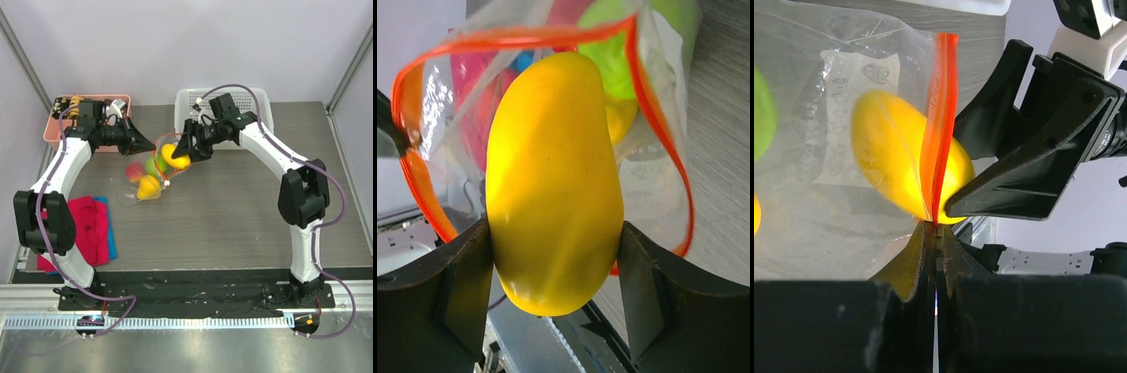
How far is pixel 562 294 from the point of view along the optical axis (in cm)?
12.2

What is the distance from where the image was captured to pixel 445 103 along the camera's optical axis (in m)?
0.14

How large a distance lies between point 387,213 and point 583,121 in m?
0.88

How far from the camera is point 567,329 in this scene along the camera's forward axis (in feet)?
1.74

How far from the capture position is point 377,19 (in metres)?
0.52

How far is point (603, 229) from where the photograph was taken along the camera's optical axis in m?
0.12

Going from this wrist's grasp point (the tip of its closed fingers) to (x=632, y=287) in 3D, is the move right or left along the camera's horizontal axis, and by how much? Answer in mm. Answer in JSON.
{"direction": "right", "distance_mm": 27}

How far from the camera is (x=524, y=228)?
0.386ft

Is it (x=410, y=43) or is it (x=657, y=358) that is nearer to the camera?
(x=657, y=358)

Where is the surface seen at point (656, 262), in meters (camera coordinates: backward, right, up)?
(-0.088, 0.027, -0.022)

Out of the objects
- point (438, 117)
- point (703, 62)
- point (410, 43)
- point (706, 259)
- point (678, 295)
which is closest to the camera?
point (678, 295)

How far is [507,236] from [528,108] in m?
0.05

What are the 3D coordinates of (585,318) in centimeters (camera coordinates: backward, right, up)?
(-48.1, 3.4, -21.0)

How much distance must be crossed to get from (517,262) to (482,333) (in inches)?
1.10

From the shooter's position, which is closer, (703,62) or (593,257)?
(593,257)

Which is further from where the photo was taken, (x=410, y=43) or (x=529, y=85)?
(x=410, y=43)

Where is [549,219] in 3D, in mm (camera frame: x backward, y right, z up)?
(-117, -5, -13)

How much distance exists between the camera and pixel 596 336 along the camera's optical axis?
0.47 m

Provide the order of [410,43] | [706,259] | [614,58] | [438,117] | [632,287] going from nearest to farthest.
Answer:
[632,287] → [438,117] → [614,58] → [706,259] → [410,43]

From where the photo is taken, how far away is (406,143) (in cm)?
14.8

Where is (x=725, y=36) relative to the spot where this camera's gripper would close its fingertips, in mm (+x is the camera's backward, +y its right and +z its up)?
(-72, 122, 129)

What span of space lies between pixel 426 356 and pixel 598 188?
0.08 m

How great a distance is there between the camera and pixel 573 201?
0.383 ft

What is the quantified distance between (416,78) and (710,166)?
22.9cm

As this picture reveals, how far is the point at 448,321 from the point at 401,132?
104 mm

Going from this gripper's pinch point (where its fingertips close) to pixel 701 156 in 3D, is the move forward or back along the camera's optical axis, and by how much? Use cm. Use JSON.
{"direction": "forward", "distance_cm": 11.1}

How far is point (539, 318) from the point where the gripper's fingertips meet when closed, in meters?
0.54
